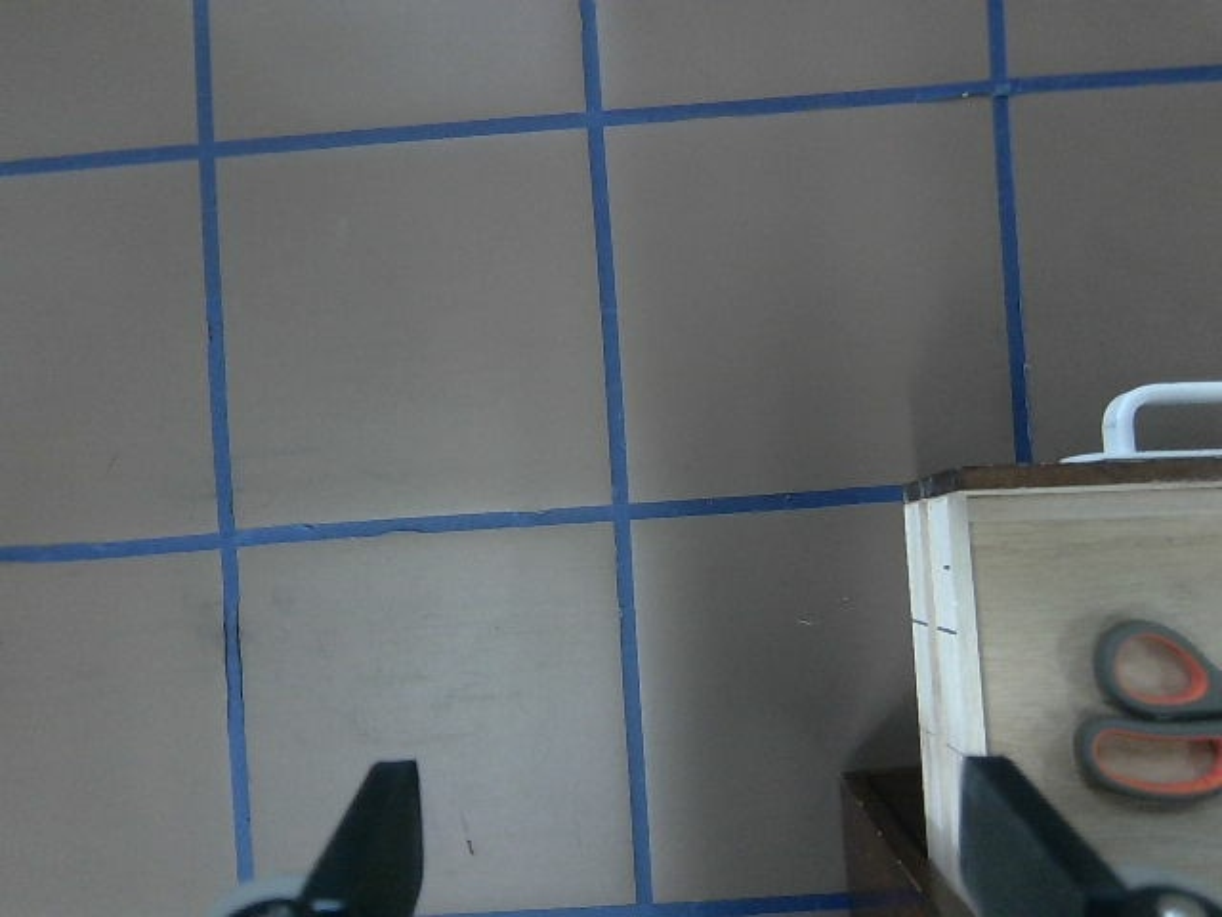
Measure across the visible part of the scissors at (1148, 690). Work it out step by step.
Physical size ≈ 7.8 cm
Endpoints: (1148, 621), (1148, 799)
Size in pixels = 799 − 621 = 178 px
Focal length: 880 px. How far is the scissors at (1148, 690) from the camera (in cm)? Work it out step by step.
Depth = focal length × physical size / size in pixels = 880 × 7.8 / 178 = 38.6 cm
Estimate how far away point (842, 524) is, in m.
0.529
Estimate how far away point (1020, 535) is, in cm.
41.2
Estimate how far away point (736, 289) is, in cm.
53.5
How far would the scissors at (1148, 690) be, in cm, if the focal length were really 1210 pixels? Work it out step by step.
Depth = focal length × physical size / size in pixels = 1210 × 7.8 / 178 = 53.0 cm
